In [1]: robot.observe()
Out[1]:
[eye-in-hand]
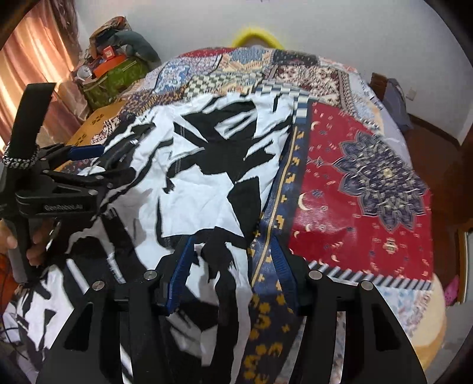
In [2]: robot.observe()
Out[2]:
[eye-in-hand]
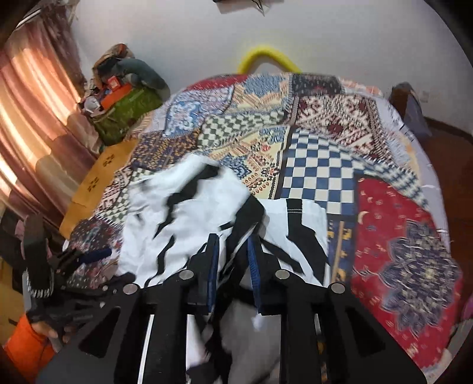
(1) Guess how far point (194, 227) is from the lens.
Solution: around 166 mm
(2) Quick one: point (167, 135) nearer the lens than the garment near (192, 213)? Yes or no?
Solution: no
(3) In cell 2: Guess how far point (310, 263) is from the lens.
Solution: around 137 mm
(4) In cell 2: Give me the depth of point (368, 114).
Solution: around 286 mm
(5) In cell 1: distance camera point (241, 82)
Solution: around 305 mm
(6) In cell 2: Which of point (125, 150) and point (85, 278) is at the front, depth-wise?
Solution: point (85, 278)
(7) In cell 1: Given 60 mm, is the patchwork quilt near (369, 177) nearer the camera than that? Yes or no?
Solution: no
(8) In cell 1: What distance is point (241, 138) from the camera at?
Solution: around 181 mm
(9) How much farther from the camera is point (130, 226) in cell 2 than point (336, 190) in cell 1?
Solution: 76 mm
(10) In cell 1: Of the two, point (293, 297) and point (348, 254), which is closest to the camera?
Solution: point (293, 297)
